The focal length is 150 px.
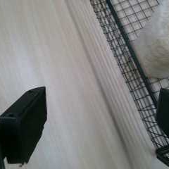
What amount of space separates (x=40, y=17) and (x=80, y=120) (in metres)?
0.172

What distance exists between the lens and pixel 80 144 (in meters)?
0.199

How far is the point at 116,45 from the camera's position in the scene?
0.221 meters

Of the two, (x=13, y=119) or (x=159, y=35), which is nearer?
(x=13, y=119)

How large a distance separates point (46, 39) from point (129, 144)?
18.9cm

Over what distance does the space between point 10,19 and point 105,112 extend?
20.7 cm

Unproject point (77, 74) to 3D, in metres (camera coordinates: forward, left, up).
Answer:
(0.218, 0.009, 0.015)

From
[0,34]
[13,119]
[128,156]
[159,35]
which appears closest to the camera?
[13,119]

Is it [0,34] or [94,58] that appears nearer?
[94,58]

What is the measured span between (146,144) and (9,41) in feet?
0.808

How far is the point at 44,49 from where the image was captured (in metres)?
0.230

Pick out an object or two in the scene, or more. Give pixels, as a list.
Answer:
- basket wire (134, 63)

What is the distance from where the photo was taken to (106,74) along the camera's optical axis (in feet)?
0.703

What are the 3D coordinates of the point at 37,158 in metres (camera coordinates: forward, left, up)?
(0.200, 0.062, -0.097)

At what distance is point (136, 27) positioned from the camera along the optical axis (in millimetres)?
223

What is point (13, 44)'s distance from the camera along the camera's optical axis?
0.774ft

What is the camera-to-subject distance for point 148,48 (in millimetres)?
155

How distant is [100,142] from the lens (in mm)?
197
